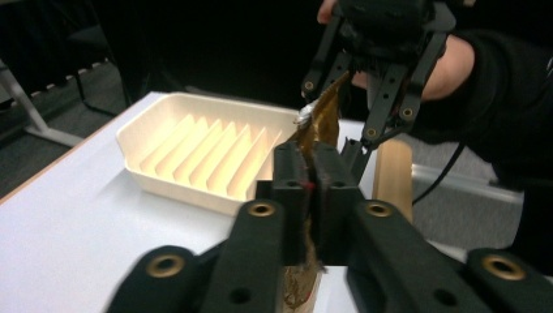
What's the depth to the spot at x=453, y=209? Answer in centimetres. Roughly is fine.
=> 121 centimetres.
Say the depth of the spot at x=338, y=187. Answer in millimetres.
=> 77 millimetres.
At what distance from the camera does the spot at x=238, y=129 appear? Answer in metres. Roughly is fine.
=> 0.44 metres.
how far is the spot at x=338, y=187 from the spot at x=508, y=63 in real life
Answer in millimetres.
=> 258 millimetres.
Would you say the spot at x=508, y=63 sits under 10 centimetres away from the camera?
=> No.
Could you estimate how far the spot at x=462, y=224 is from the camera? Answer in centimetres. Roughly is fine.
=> 115 centimetres.
